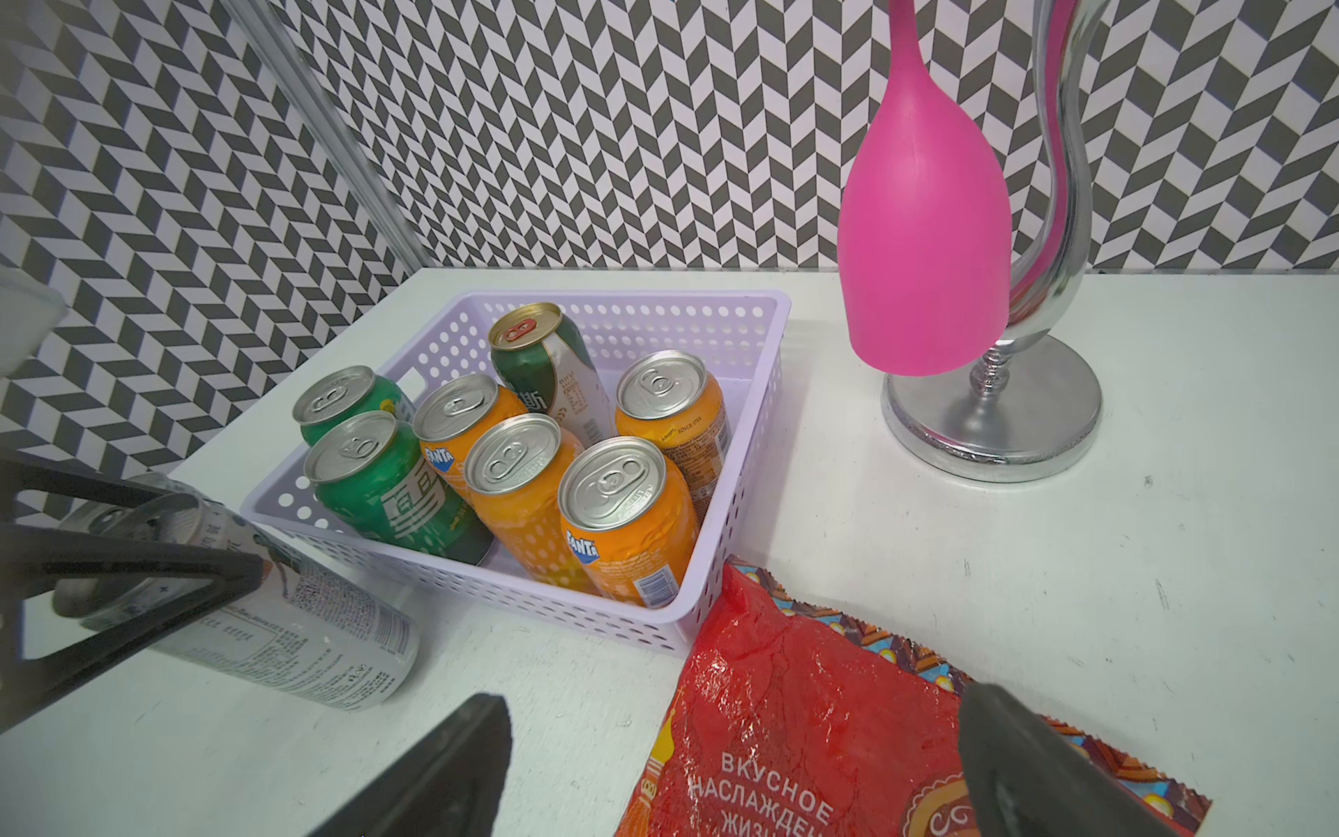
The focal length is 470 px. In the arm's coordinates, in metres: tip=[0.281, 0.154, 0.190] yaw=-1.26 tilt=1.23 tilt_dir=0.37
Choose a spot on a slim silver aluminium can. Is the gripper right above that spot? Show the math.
Slim silver aluminium can: at (309, 637)
Going straight down, the gripper lands at: (773, 827)
Error right in the picture ~ -0.223 m
Error up in the picture ~ 0.064 m
Picture right, in the arm's axes = (cos(yaw), sin(yaw)) = (cos(-1.26), sin(-1.26)) = (0.306, -0.952)
Picture up, in the arm's axes = (-sin(yaw), cos(yaw)) = (0.952, 0.306)
Move = error right * picture right + error up * picture up = -0.223 * (0.306, -0.952) + 0.064 * (0.952, 0.306) = (-0.007, 0.232) m
Target = tip + move = (0.281, 0.154) + (-0.007, 0.232) = (0.274, 0.386) m
Length of the move = sqrt((-0.007)**2 + 0.232**2) = 0.232 m
Lined up (within 0.02 m)? 0.232 >= 0.02, so no
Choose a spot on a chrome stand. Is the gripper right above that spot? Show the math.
Chrome stand: at (997, 420)
Going straight down, the gripper lands at: (773, 827)
Error right in the picture ~ 0.175 m
Error up in the picture ~ 0.202 m
Picture right, in the arm's axes = (cos(yaw), sin(yaw)) = (cos(-1.26), sin(-1.26)) = (0.306, -0.952)
Picture up, in the arm's axes = (-sin(yaw), cos(yaw)) = (0.952, 0.306)
Move = error right * picture right + error up * picture up = 0.175 * (0.306, -0.952) + 0.202 * (0.952, 0.306) = (0.246, -0.105) m
Target = tip + move = (0.281, 0.154) + (0.246, -0.105) = (0.527, 0.049) m
Length of the move = sqrt(0.246**2 + (-0.105)**2) = 0.267 m
Lined up (within 0.02 m)? 0.267 >= 0.02, so no
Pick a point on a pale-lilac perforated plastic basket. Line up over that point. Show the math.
Pale-lilac perforated plastic basket: at (722, 326)
Going straight down, the gripper lands at: (773, 827)
Error right in the picture ~ -0.006 m
Error up in the picture ~ 0.296 m
Picture right, in the arm's axes = (cos(yaw), sin(yaw)) = (cos(-1.26), sin(-1.26)) = (0.306, -0.952)
Picture up, in the arm's axes = (-sin(yaw), cos(yaw)) = (0.952, 0.306)
Move = error right * picture right + error up * picture up = -0.006 * (0.306, -0.952) + 0.296 * (0.952, 0.306) = (0.280, 0.096) m
Target = tip + move = (0.281, 0.154) + (0.280, 0.096) = (0.561, 0.250) m
Length of the move = sqrt(0.280**2 + 0.096**2) = 0.296 m
Lined up before the move (within 0.02 m)? 0.296 >= 0.02, so no
